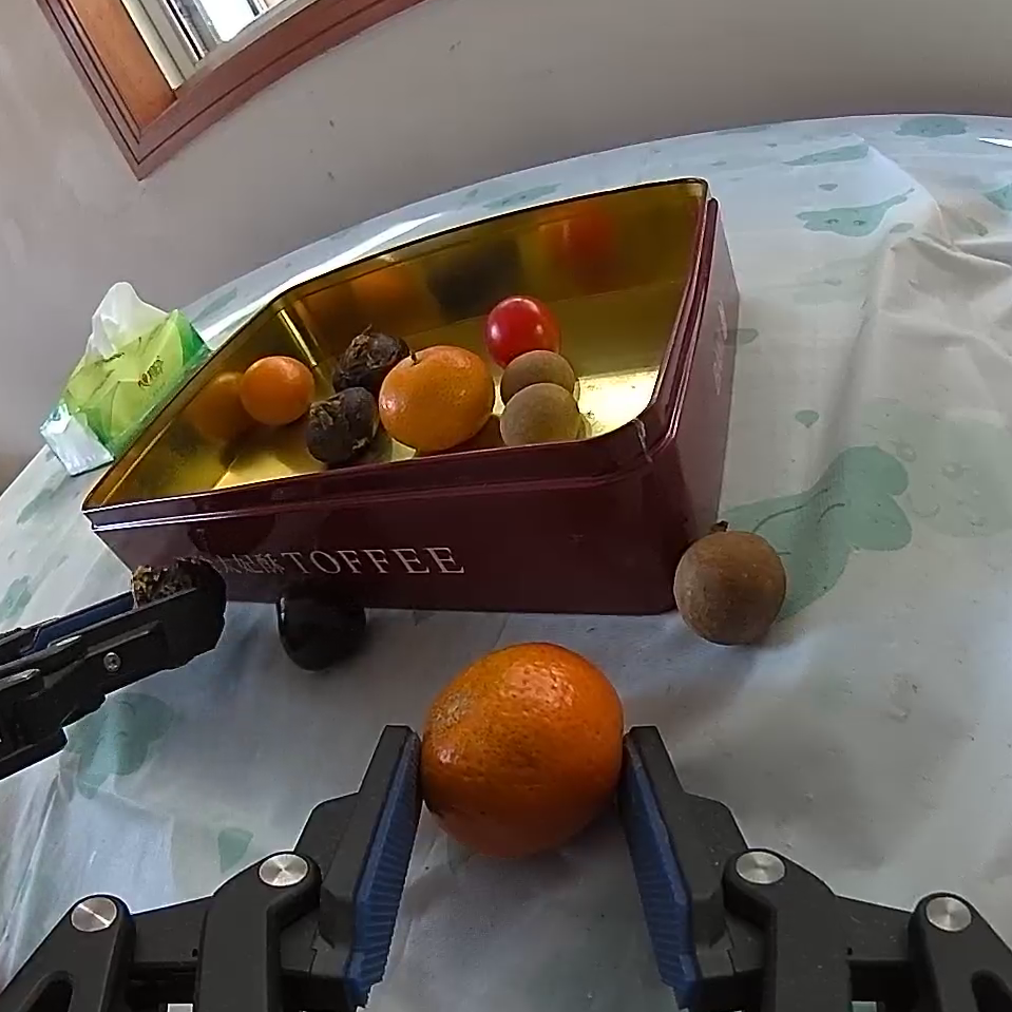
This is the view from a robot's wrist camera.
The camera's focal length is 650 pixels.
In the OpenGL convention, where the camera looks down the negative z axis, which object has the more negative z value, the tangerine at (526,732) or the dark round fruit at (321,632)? the dark round fruit
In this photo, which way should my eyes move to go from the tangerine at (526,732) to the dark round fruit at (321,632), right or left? left
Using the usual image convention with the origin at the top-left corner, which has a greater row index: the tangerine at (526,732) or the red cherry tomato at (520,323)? the tangerine
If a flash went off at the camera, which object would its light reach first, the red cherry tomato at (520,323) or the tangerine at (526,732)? the tangerine
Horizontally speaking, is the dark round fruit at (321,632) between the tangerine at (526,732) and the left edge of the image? yes
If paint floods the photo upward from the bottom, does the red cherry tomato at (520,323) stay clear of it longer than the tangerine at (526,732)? yes
